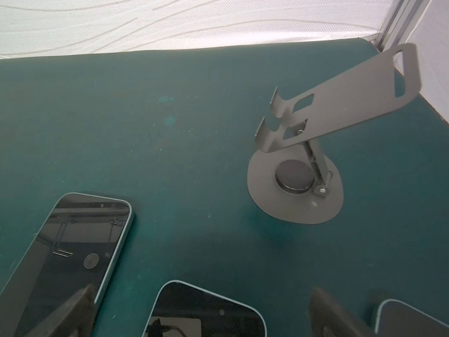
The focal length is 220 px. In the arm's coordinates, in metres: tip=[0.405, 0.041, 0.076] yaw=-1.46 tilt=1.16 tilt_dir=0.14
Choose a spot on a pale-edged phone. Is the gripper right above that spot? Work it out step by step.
Pale-edged phone: pixel (202, 335)
Going straight down, the gripper lands at: (203, 325)
Offset right in the image ≈ -0.002 m
Offset up in the image ≈ -0.006 m
Image right, in the arm's axes = (cos(yaw), sin(yaw)) = (cos(-1.46), sin(-1.46)) = (0.111, -0.994)
Image up, in the arm's axes = (-sin(yaw), cos(yaw)) = (0.994, 0.111)
Move = offset right × image right + offset up × image up = -0.002 × (0.111, -0.994) + (-0.006) × (0.994, 0.111) = (-0.006, 0.001) m
Goal = tip + move = (0.405, 0.041) + (-0.006, 0.001) = (0.399, 0.042) m
Length of the move = √((-0.006)² + 0.001²) = 0.006 m
Lined up (within 0.02 m)? 0.006 < 0.02, so yes
